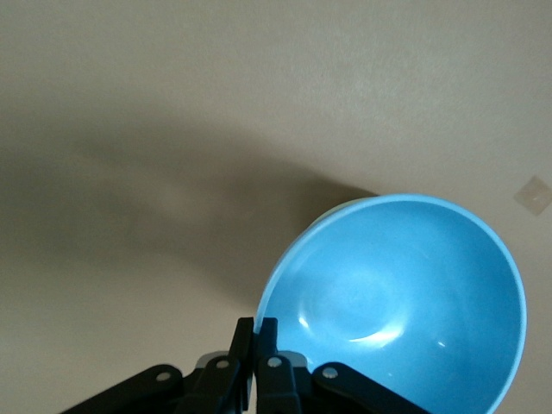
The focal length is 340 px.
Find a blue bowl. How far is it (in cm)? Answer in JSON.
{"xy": [399, 288], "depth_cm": 18.1}
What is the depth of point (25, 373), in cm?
33.4
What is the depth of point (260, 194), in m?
0.278
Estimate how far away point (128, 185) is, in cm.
27.6
